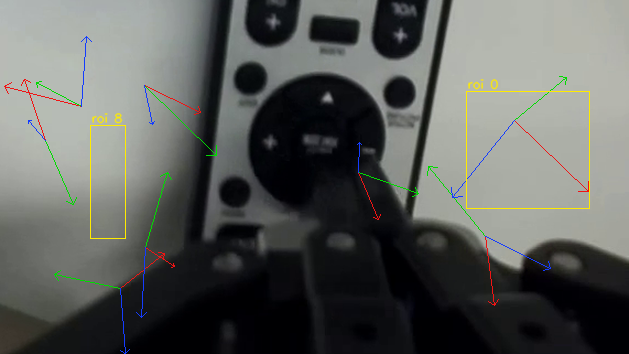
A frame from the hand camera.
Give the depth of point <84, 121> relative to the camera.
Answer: 0.177m.
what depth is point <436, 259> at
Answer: 0.128m.
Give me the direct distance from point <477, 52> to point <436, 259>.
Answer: 0.089m.
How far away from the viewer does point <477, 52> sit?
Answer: 0.203m.
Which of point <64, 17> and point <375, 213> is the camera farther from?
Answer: Point <64, 17>.
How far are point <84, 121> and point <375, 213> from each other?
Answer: 0.073m.
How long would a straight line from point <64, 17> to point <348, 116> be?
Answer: 0.066m.
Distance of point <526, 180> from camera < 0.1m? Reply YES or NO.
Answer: NO.
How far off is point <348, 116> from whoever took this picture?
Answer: 0.179m.
